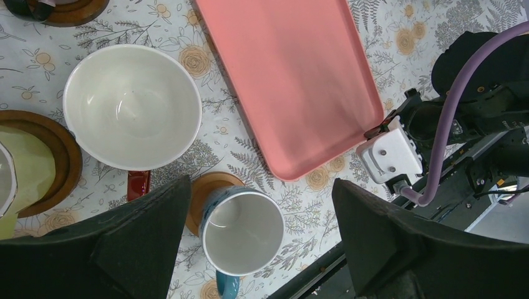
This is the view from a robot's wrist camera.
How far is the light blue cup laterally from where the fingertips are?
Left: 27 mm

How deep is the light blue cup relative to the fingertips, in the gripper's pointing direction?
Approx. 56 mm

